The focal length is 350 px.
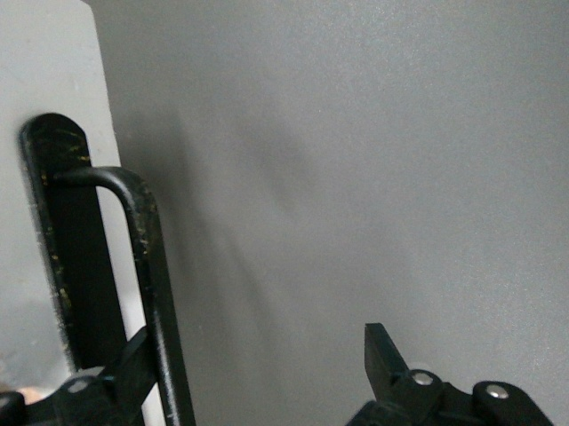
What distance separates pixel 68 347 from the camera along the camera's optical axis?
0.139 m

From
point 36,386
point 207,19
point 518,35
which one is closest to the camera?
point 36,386

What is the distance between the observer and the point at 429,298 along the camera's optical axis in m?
0.259

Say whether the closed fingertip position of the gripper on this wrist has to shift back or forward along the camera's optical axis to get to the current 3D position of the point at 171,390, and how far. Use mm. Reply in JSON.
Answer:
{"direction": "back", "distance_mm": 31}

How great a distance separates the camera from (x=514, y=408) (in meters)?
0.090

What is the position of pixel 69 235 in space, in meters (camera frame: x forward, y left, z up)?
(0.140, 0.089, -0.008)

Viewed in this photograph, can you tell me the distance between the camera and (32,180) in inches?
5.13

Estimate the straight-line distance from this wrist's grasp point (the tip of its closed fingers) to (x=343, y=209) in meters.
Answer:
0.129

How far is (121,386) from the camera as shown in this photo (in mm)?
114

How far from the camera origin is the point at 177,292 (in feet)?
1.001

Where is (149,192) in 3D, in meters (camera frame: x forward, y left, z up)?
(0.132, 0.053, 0.009)

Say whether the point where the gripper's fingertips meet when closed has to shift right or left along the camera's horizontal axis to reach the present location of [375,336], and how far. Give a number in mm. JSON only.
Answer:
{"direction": "right", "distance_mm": 45}

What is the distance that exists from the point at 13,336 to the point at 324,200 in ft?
0.644

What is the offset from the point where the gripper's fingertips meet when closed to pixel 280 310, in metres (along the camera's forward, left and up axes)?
(0.123, -0.005, -0.016)

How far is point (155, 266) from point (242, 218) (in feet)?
0.505

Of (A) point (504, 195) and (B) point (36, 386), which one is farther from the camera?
(A) point (504, 195)

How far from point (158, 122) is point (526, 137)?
0.269 metres

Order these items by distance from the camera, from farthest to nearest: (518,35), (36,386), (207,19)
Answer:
(207,19) → (518,35) → (36,386)

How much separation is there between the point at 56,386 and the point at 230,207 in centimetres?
16.9

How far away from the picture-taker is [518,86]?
22.1 cm

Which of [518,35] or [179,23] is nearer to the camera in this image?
[518,35]

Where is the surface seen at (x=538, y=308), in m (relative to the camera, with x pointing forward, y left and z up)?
(0.244, -0.179, -0.066)

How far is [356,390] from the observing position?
286 mm

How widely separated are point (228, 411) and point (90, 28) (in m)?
0.314

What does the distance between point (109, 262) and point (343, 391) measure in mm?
224

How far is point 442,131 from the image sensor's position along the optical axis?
23.5cm

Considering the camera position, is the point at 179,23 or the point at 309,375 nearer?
the point at 179,23
